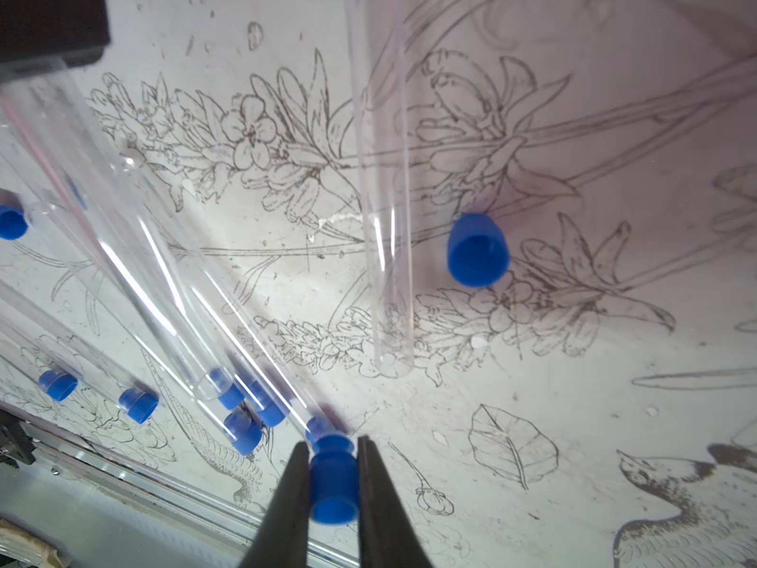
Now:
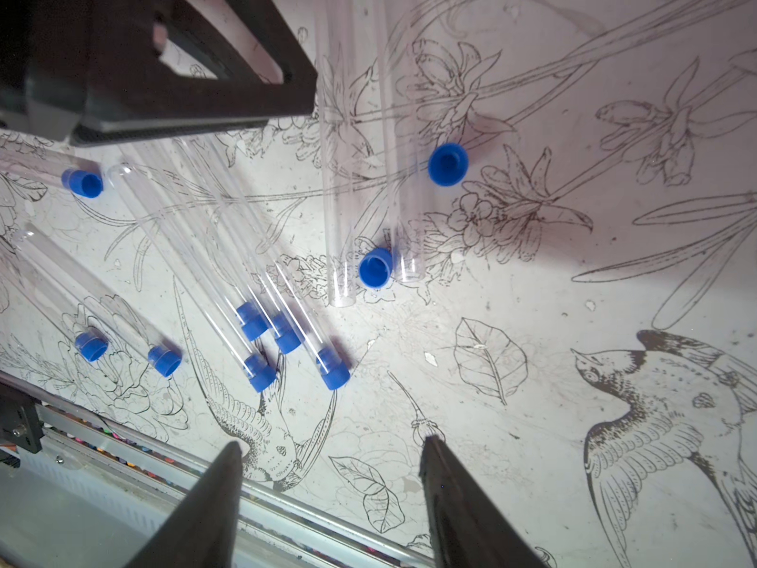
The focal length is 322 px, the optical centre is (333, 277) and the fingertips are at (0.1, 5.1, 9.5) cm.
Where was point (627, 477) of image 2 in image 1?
[661, 567]
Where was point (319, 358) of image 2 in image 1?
[307, 428]
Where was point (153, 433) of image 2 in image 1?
[142, 460]
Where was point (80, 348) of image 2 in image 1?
[46, 388]
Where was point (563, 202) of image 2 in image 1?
[637, 293]
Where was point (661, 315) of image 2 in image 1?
[748, 432]
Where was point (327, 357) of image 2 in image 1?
[317, 427]
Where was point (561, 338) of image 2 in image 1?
[606, 438]
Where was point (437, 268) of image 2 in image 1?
[452, 351]
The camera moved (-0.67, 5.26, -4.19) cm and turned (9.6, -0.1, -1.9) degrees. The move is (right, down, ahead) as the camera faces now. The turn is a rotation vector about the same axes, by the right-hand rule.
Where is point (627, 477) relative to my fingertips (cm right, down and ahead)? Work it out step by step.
In image 1: (661, 567)
Lens distortion: small
Corrected for the turn = (661, 567) rotated by (-9.6, 0.1, 1.9) degrees = (715, 698)
Disparity in y = 698 − 477 = 221 px
Pixels from centre = 698 − 277 = 421 px
Depth = (focal length × move down − pixels from centre × move ahead) ÷ disparity = (322 × 5.26 − 421 × (-4.19)) ÷ 221 = (1693.72 − (-1763.99)) ÷ 221 = 3457.71 ÷ 221 = 15.6 cm
Right of the camera ≈ 14.3 cm
Down from the camera ≈ 9.1 cm
Offset = (right, down, depth) − fingertips = (14.3, 9.1, 15.6) − (0.1, 5.1, 9.5) = (14.2, 4.0, 6.1) cm
Would the fingertips close on that exact spot? no
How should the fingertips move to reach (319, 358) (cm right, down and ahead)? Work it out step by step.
In image 1: (307, 428)
Lens distortion: small
Corrected for the turn = (307, 428) rotated by (-9.6, 0.1, 1.9) degrees = (299, 499)
Disparity in y = 499 − 358 = 141 px
Pixels from centre = 499 − 277 = 222 px
Depth = (focal length × move down − pixels from centre × move ahead) ÷ disparity = (322 × 5.26 − 222 × (-4.19)) ÷ 141 = (1693.72 − (-930.18)) ÷ 141 = 2623.9 ÷ 141 = 18.6 cm
Right of the camera ≈ -0.8 cm
Down from the camera ≈ 4.3 cm
Offset = (right, down, depth) − fingertips = (-0.8, 4.3, 18.6) − (0.1, 5.1, 9.5) = (-0.9, -0.8, 9.1) cm
Would the fingertips close on that exact spot? no
